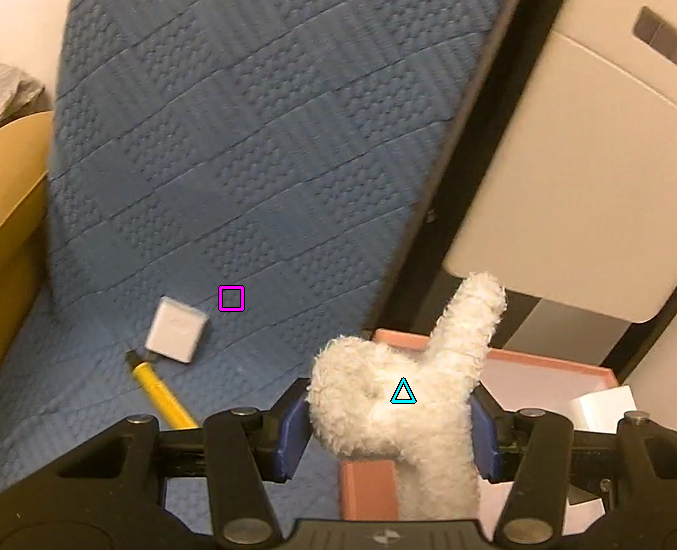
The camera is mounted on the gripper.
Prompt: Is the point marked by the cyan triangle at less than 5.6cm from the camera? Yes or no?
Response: no

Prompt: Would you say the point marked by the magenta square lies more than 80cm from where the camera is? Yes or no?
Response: no

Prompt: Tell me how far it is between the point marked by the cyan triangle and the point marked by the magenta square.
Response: around 37.9cm

